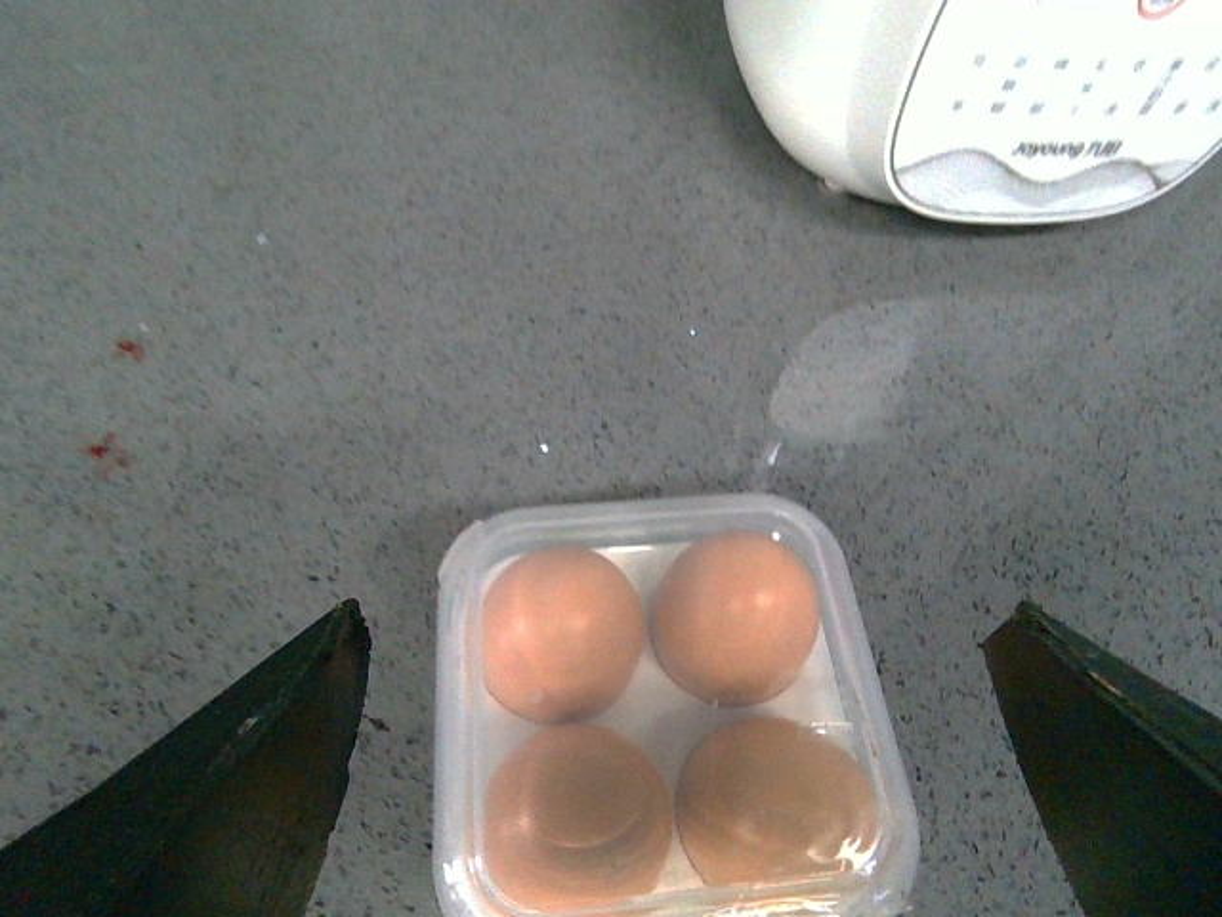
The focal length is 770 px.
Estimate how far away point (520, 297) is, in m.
0.30
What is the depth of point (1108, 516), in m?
0.27
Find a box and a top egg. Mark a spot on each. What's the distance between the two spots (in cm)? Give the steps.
Box: pixel (833, 698), depth ~ 17.1 cm
Top egg: pixel (736, 610), depth ~ 17.4 cm
Difference in the image plane ~ 2.9 cm
Depth difference = 17.4 - 17.1 = 0.3 cm
Distance = sqrt(difference in the image plane**2 + depth difference**2) = sqrt(2.9**2 + 0.3**2) = 2.9 cm
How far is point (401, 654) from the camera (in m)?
0.22
